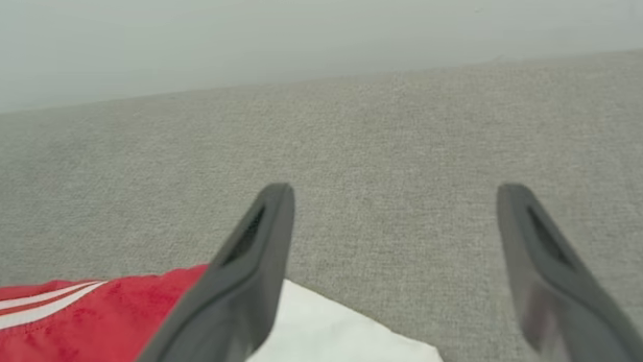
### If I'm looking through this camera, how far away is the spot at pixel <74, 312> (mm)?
272 mm

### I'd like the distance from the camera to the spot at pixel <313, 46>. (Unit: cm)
63.8 cm

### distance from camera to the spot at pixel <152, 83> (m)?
0.735 m

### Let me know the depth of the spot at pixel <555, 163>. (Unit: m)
0.296 m

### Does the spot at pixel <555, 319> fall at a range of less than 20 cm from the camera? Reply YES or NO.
YES

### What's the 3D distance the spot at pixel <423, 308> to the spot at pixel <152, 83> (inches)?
23.5 in

